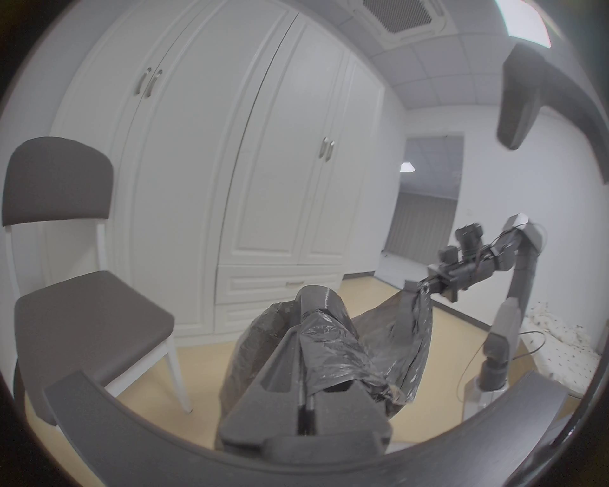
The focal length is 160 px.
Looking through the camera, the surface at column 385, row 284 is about 2.33 m away.
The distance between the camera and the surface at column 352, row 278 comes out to 2.28 m.
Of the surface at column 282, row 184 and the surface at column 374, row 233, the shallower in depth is the surface at column 282, row 184.
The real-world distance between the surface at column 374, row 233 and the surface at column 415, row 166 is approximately 3.20 m.
